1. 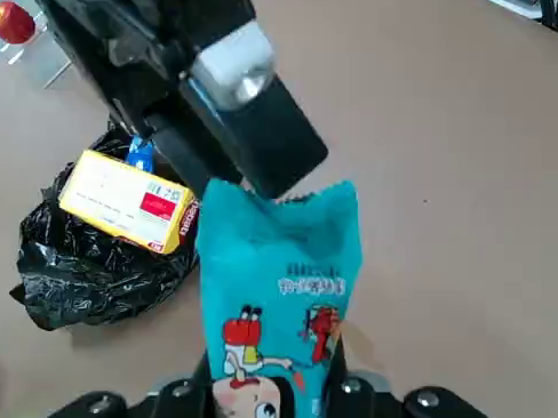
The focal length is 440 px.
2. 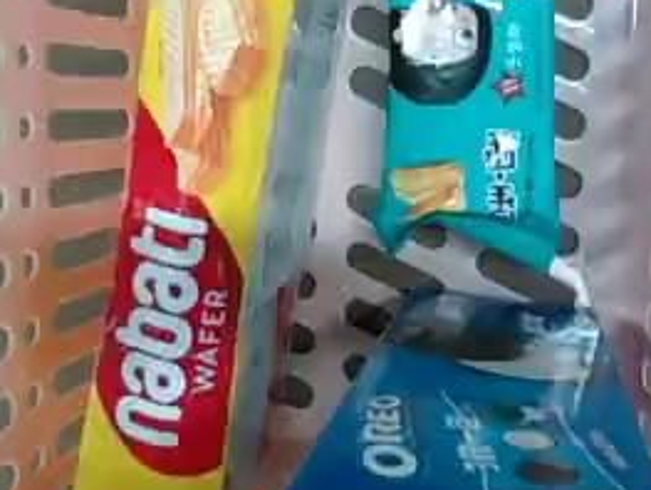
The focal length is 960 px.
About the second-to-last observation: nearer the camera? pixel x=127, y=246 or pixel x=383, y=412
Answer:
pixel x=383, y=412
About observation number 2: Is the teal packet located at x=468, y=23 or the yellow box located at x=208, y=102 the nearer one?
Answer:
the yellow box
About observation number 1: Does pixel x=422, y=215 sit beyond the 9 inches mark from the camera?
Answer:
yes
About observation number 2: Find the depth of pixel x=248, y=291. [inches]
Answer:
approximately 8.7 inches
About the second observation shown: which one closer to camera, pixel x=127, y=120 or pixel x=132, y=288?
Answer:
pixel x=132, y=288
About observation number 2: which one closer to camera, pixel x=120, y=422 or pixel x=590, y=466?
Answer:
pixel x=590, y=466
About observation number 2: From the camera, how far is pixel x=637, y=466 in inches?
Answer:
approximately 6.3 inches
